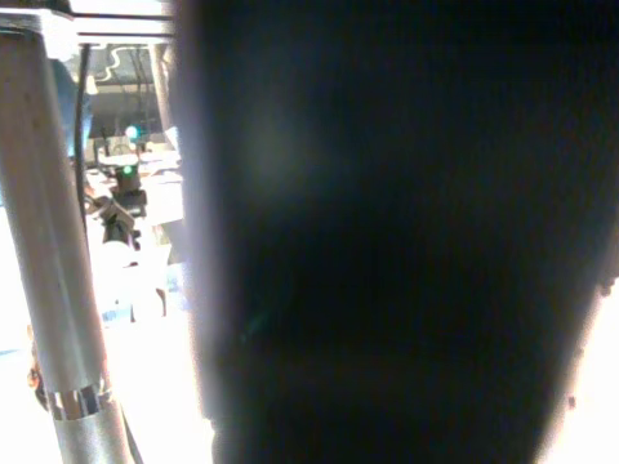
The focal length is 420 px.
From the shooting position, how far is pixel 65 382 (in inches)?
6.30

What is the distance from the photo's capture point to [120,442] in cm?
17.2

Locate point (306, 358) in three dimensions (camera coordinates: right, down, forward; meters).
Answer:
(-0.001, 0.020, 0.067)

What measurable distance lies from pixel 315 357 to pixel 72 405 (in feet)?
0.461

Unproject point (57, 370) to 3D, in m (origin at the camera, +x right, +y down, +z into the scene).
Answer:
(-0.097, 0.053, 0.159)

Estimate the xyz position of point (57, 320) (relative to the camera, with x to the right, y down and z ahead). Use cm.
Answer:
(-9.6, 3.4, 15.8)

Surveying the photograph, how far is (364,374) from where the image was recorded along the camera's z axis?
0.068m

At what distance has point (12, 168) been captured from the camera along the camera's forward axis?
15.1 centimetres

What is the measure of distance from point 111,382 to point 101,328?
0.075 feet

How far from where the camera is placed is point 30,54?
0.150 m

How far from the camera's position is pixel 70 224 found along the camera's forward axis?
0.160 meters

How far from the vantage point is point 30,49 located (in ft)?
0.493

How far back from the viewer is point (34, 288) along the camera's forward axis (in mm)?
156

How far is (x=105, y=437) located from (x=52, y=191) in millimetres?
100

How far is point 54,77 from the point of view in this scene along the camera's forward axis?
0.172 m
